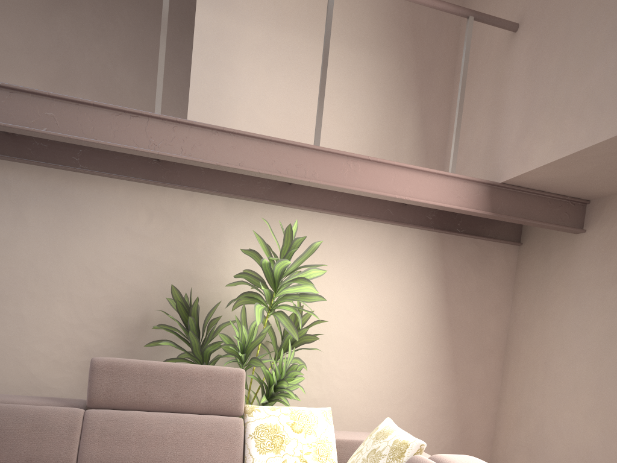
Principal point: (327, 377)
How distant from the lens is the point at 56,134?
274cm

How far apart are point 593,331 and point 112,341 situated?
313cm

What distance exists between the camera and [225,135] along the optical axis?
117 inches

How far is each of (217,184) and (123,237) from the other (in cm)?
71

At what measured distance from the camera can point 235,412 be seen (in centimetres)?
293

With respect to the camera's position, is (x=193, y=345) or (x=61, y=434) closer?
(x=61, y=434)

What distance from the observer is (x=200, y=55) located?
12.0ft

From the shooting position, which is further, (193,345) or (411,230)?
(411,230)

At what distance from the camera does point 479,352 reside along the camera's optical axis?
435cm

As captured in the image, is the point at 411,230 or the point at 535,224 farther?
the point at 411,230

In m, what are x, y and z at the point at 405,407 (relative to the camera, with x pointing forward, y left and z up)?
(4.23, -0.61, -0.23)

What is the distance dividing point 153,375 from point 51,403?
518 mm

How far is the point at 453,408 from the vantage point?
14.2 feet

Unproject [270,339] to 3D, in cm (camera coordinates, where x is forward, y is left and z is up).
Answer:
(389, 40, 27)

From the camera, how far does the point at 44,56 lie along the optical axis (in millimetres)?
4895

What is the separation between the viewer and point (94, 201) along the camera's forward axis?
11.4 ft

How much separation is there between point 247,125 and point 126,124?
1133mm

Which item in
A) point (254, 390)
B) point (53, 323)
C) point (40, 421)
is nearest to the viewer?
point (40, 421)

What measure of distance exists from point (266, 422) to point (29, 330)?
1745 mm

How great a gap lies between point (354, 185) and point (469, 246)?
139cm

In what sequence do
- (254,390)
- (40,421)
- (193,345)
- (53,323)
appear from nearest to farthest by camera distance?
(40,421), (193,345), (53,323), (254,390)

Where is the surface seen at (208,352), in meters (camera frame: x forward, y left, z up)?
(3.33, 0.72, 0.15)

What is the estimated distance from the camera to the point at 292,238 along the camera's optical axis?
314 centimetres
